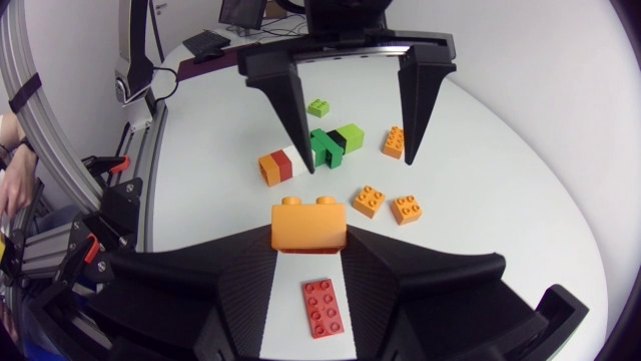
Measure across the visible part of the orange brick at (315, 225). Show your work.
True size: about 3.4 cm
Opposite edges: (270, 225), (346, 225)
Size in the image = 346 - 270 = 76 px
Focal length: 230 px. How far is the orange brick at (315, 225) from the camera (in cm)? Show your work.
Depth = focal length * true size / size in the image = 230 * 3.4 / 76 = 10.3 cm
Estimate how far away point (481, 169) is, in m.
0.353
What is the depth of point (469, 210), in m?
0.293
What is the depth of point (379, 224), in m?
0.283
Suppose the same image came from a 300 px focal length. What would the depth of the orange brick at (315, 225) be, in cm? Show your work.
Depth = focal length * true size / size in the image = 300 * 3.4 / 76 = 13.4 cm
